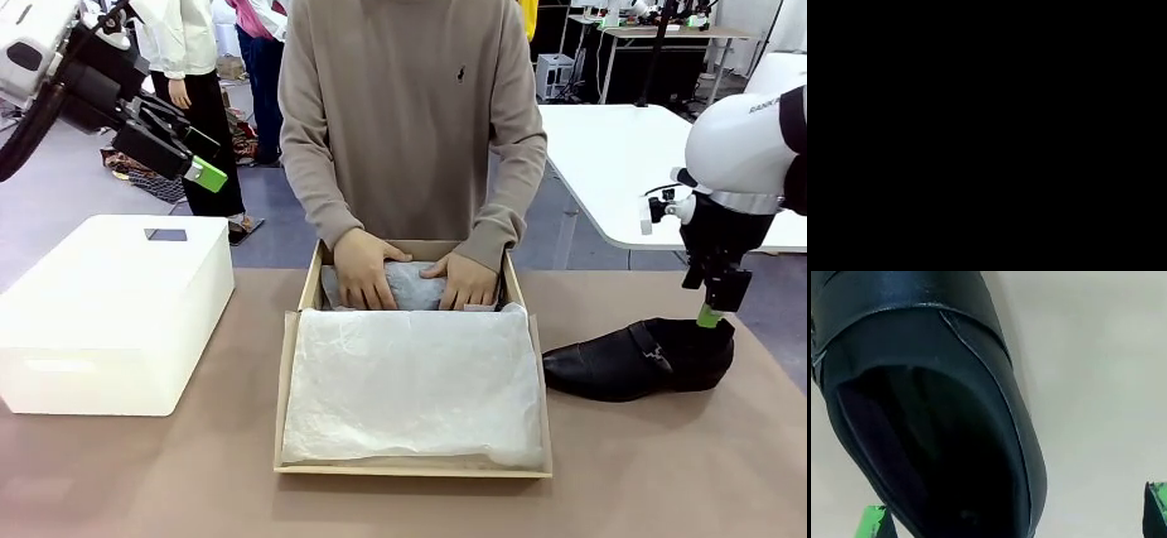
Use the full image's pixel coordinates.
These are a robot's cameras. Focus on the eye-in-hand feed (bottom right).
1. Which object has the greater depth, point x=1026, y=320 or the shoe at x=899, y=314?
point x=1026, y=320
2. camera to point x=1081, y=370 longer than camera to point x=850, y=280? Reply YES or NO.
YES
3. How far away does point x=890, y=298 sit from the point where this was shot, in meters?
0.147
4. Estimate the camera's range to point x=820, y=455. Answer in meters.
0.286
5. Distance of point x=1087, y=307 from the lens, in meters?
0.240
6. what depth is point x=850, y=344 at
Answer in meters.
0.149
